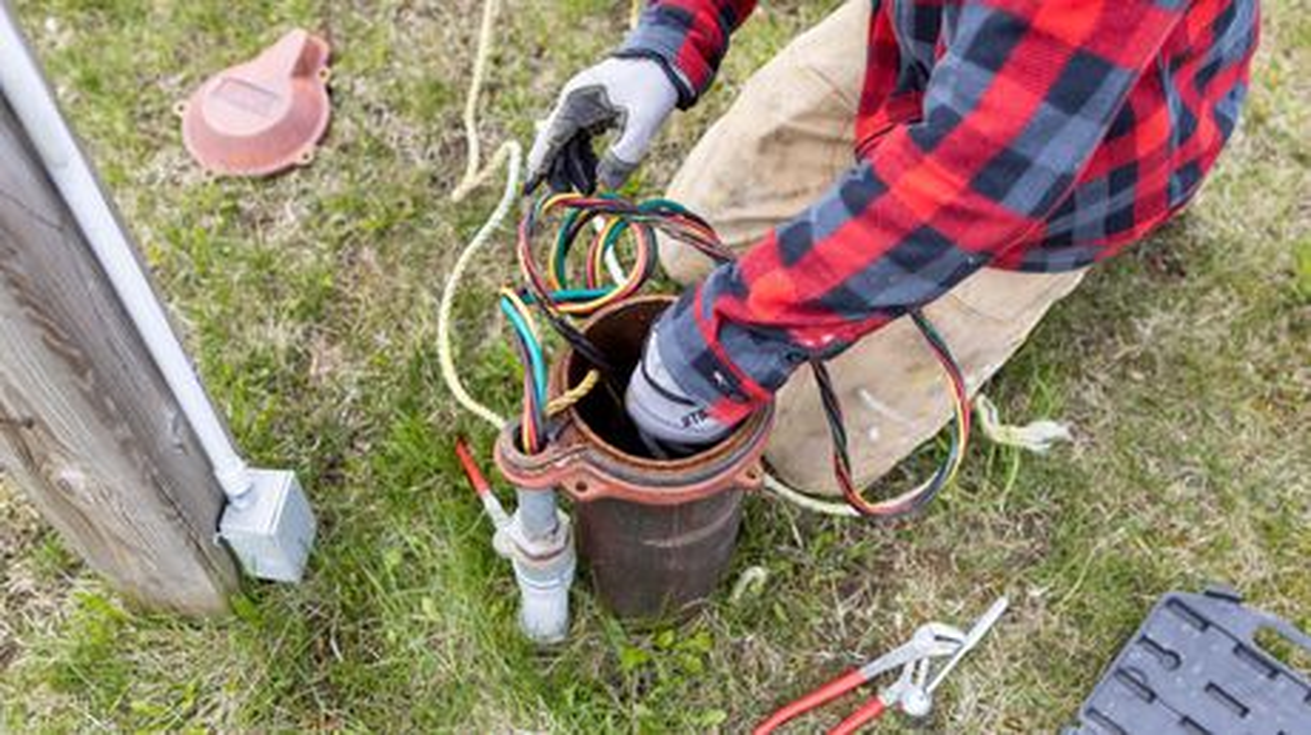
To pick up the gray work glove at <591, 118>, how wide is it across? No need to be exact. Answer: 0.1 m
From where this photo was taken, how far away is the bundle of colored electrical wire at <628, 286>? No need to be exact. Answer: 1.6 m
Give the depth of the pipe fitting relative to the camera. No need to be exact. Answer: 1.6 m
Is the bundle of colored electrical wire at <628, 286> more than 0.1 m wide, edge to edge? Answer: Yes
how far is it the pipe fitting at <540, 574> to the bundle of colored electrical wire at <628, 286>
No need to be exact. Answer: 0.3 m
